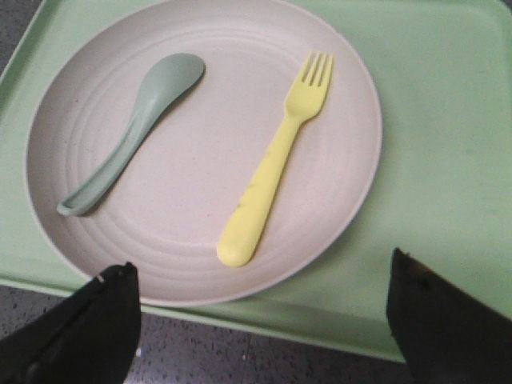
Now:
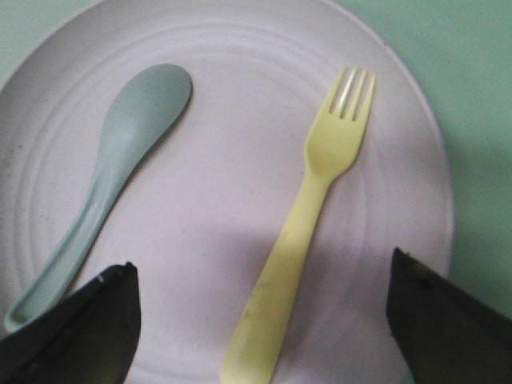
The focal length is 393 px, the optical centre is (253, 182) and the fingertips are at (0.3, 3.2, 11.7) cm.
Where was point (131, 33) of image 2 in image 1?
[162, 32]
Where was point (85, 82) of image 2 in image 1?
[127, 63]
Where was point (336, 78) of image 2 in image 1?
[306, 59]
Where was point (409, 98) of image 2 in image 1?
[357, 71]
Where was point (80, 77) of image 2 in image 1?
[123, 59]
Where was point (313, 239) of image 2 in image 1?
[288, 162]
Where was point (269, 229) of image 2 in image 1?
[257, 155]
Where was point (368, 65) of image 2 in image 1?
[328, 49]
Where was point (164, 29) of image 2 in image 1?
[186, 30]
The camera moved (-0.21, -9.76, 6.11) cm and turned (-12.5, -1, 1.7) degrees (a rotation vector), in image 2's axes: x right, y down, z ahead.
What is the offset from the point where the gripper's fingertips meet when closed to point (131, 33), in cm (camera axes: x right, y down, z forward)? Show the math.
In image 1: (162, 32)
Lens distortion: small
With the camera's turn undone = (162, 32) rotated by (12.5, 1, -1.7) degrees = (153, -73)
Parallax in y = -73 − 33 = -106 px
Pixels from centre = -73 − 182 = -255 px
Depth = (focal length × move down − pixels from centre × move ahead) / parallax = (393 × (-9.76) − (-255) × 6.11) / (-106) = (-3835.68 − (-1558.05)) / (-106) = -2277.63 / (-106) = 21.5 cm
Right of the camera = (x − centre x) × depth / focal length = (131 − 253) × 21.5 / 393 = -6.7 cm
Down from the camera = (y − centre y) × depth / focal length = (33 − 182) × 21.5 / 393 = -8.2 cm
From the fingertips = (right, down, depth) − fingertips = (-6.7, -8.2, 21.5) − (0.3, 3.2, 11.7) = (-7.0, -11.4, 9.8) cm
If I closed now, would that point be between the fingertips? no
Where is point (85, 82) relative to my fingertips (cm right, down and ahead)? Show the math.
In image 1: (127, 63)
Lens distortion: small
With the camera's turn undone = (127, 63) rotated by (12.5, 1, -1.7) degrees = (118, -34)
Parallax in y = -34 − 82 = -116 px
Pixels from centre = -34 − 182 = -216 px
Depth = (focal length × move down − pixels from centre × move ahead) / parallax = (393 × (-9.76) − (-216) × 6.11) / (-116) = (-3835.68 − (-1319.76)) / (-116) = -2515.92 / (-116) = 21.7 cm
Right of the camera = (x − centre x) × depth / focal length = (85 − 253) × 21.7 / 393 = -9.3 cm
Down from the camera = (y − centre y) × depth / focal length = (82 − 182) × 21.7 / 393 = -5.5 cm
From the fingertips = (right, down, depth) − fingertips = (-9.3, -5.5, 21.7) − (0.3, 3.2, 11.7) = (-9.6, -8.7, 10.0) cm
If I closed now, would that point be between the fingertips? no
